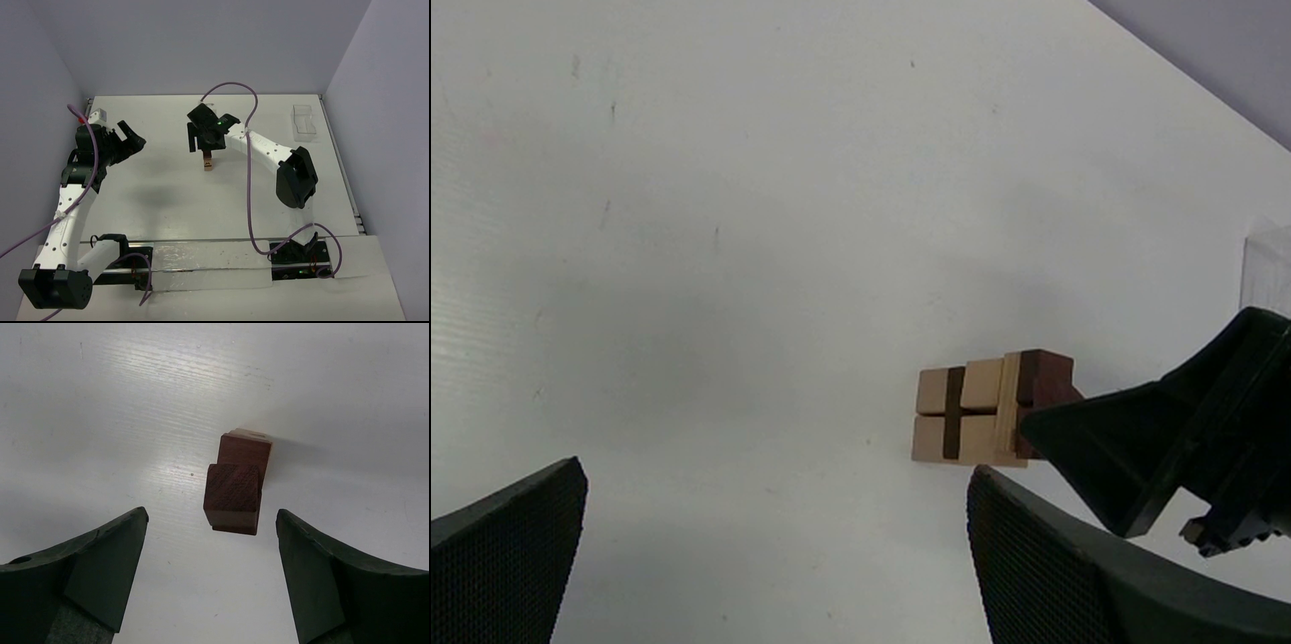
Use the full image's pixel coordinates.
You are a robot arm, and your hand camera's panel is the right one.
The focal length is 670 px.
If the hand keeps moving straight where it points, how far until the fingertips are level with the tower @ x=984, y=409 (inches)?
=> 6.6 in ahead.
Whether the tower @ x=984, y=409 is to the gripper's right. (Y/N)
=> Y
